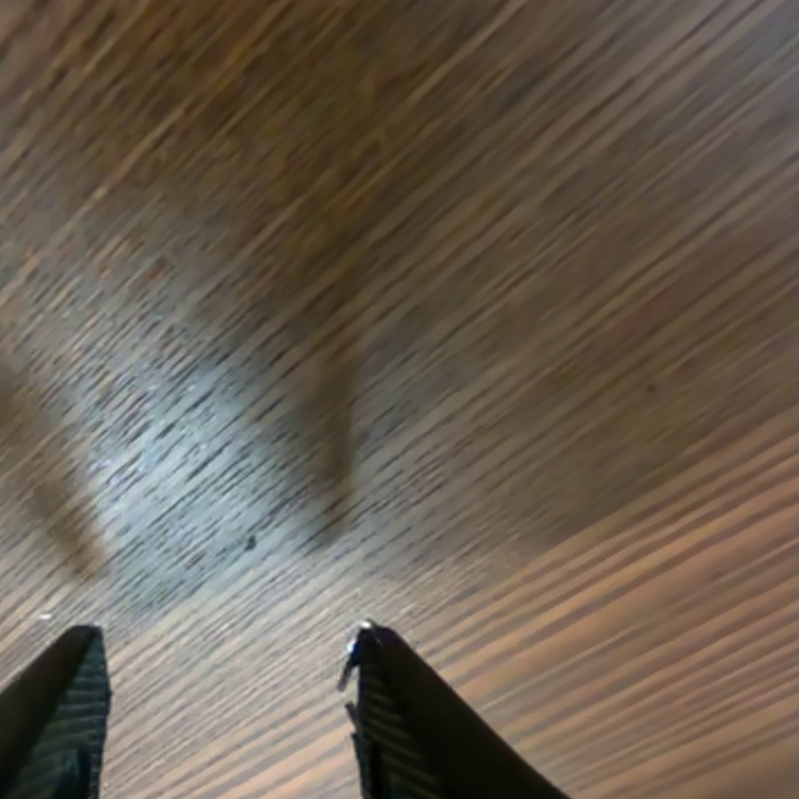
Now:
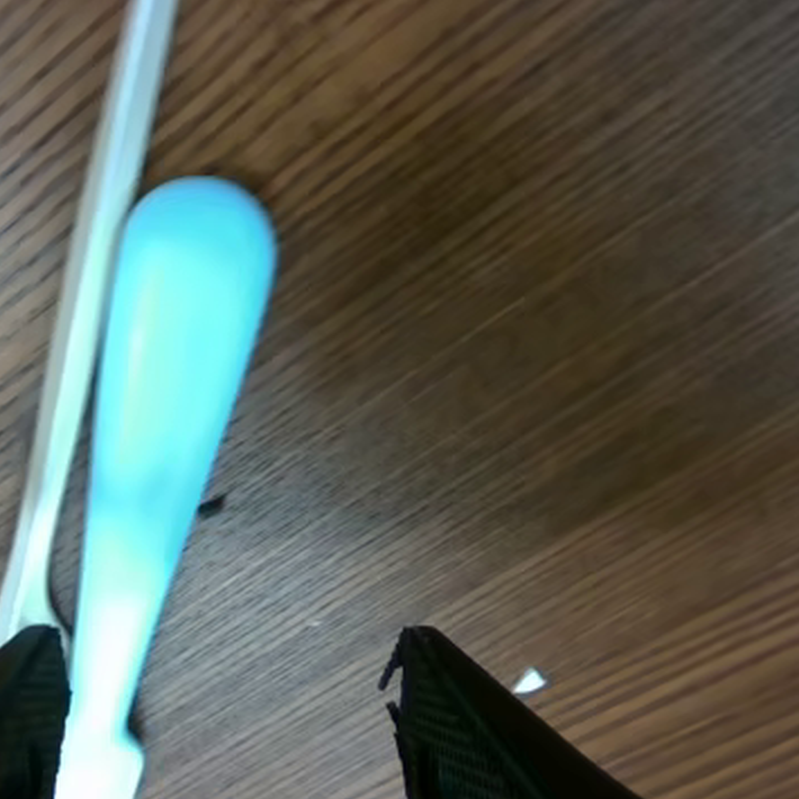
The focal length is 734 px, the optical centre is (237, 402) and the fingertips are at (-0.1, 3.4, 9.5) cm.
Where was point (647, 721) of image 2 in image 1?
[537, 650]
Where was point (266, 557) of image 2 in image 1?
out of view
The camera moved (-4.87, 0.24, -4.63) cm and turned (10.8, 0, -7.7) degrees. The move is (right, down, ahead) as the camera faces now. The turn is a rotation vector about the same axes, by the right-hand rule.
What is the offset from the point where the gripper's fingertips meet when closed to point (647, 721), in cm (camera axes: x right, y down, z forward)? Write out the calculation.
In image 1: (537, 650)
Lens distortion: small
With the camera's turn undone = (537, 650) rotated by (-10.8, 0, 7.7) degrees = (516, 860)
Shift in y = 860 - 721 = 139 px
Pixels from centre = 860 - 402 = 458 px
Depth = (focal length × move down - pixels from centre × move ahead) / shift = (734 × 0.24 - 458 × (-4.63)) / 139 = (176.16 - (-2120.54)) / 139 = 2296.7 / 139 = 16.5 cm
Right of the camera ≈ 9.3 cm
Down from the camera ≈ 7.3 cm
From the fingertips = (right, down, depth) - fingertips = (9.3, 7.3, 16.5) - (-0.1, 3.4, 9.5) = (9.4, 3.9, 7.0) cm
Between the fingers? no
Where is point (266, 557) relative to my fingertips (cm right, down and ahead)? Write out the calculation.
In image 1: out of view, so can't triangulate
Estimated depth ≈ 13.8 cm
Right of the camera = (x - centre x) × depth / focal length = (266 - 237) × 13.8 / 734 = 0.5 cm
Down from the camera = (y - centre y) × depth / focal length = (557 - 402) × 13.8 / 734 = 2.9 cm
From the fingertips = (right, down, depth) - fingertips = (0.5, 2.9, 13.8) - (-0.1, 3.4, 9.5) = (0.6, -0.5, 4.3) cm
Between the fingers? no
